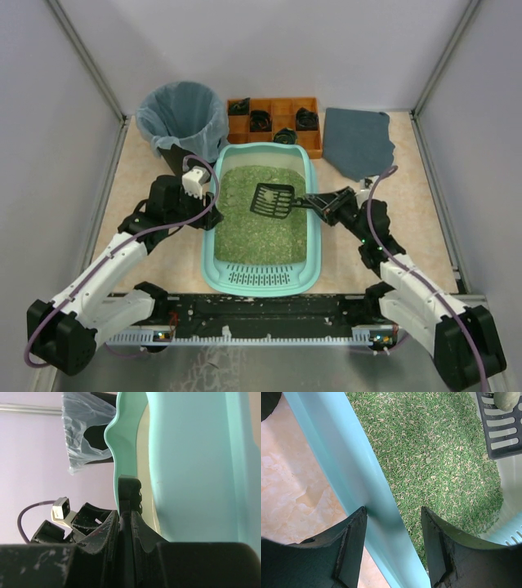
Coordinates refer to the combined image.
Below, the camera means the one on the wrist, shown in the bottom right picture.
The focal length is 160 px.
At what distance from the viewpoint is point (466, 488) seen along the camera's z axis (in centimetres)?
31.8

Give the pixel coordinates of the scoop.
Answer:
[501,432]

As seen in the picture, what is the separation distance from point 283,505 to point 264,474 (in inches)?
2.03

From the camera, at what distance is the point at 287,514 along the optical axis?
0.24 meters

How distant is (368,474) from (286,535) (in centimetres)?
20.2

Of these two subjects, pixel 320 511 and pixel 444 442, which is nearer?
pixel 320 511

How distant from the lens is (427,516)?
121 millimetres

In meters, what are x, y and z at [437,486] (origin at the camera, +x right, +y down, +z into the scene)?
(0.080, -0.007, 0.292)

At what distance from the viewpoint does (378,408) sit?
0.878 feet

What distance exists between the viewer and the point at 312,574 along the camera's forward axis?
5.7 cm

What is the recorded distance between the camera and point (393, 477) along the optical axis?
10.45 inches

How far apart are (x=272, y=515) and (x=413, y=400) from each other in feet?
0.97

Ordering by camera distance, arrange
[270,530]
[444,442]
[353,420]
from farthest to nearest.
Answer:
1. [444,442]
2. [270,530]
3. [353,420]

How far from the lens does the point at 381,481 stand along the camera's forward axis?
122 mm

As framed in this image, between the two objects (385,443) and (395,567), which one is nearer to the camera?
(395,567)

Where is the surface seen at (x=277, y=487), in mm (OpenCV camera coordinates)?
(-173, -5, 235)

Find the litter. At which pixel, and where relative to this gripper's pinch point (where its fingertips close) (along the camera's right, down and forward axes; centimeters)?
(432, 453), offset (6.7, -8.3, 12.9)

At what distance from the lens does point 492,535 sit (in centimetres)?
25.2

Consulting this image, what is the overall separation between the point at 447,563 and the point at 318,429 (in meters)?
0.15

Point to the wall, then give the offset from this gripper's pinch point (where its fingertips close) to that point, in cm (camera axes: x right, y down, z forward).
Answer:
(392,512), offset (-0.2, -0.1, -1.9)
